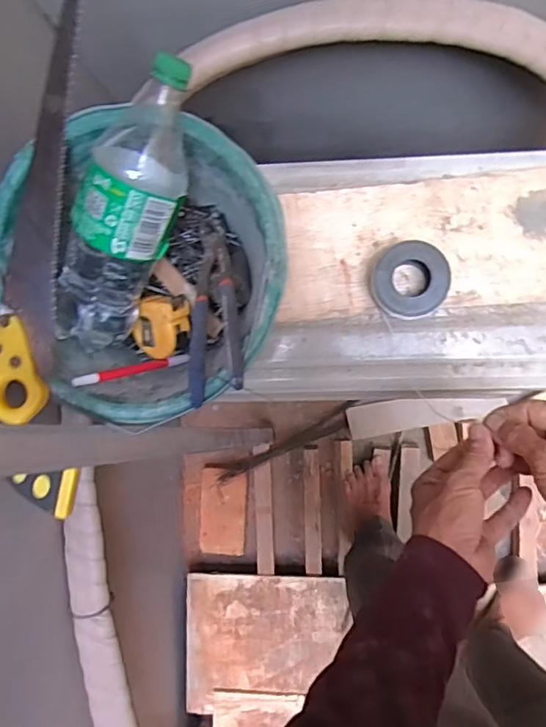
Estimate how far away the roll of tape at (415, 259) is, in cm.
61.8
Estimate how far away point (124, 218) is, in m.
0.469
